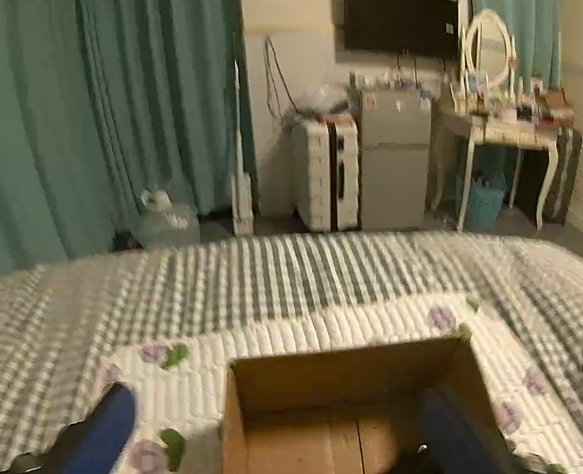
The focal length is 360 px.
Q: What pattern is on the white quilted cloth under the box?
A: It has purple flowers with green leaves on it.
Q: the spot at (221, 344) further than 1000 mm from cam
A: No
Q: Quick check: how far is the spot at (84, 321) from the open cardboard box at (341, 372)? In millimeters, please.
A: 367
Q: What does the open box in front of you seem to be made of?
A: Brown cardboard
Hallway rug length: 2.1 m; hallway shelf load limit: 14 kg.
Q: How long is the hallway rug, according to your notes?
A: The hallway rug is 2.1 m long.
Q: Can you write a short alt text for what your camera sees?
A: An open box sits on a bed in a room with teal curtains, a small fridge and a white dressing table.
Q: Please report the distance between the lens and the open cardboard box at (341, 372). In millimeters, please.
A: 313
